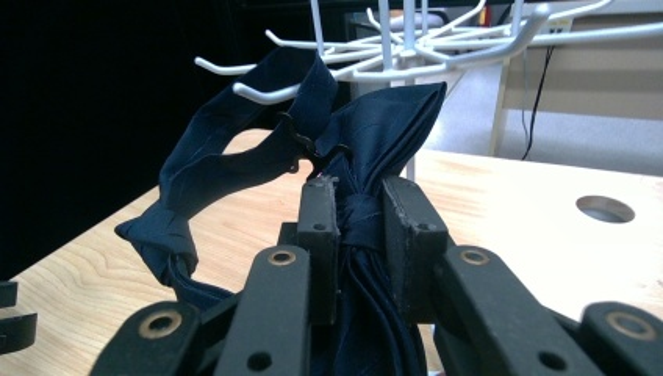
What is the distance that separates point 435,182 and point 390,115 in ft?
1.082

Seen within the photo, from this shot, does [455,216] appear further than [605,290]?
Yes

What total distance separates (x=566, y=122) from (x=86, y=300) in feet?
7.544

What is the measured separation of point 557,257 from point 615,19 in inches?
48.46

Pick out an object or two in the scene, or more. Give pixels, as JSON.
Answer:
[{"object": "dark navy fabric bow tie", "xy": [368, 133]}]

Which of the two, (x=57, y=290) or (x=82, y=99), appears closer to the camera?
(x=57, y=290)

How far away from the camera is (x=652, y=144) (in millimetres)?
1642

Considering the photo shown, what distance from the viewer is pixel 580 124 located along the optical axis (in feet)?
6.211

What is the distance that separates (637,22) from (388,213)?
1.482 m

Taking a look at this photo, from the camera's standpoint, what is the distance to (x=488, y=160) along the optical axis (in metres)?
0.458

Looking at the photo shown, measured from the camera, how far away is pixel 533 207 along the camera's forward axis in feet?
1.207

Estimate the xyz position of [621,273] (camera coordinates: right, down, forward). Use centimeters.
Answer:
(24.5, 7.2, 28.4)

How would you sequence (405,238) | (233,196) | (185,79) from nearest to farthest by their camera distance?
1. (405,238)
2. (233,196)
3. (185,79)

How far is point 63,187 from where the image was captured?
3.214 ft

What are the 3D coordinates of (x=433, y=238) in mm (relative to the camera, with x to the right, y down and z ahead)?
(23, 11, 75)

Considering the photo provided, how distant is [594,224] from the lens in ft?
1.100

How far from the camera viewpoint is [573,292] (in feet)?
0.899

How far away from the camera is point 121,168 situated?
3.650ft
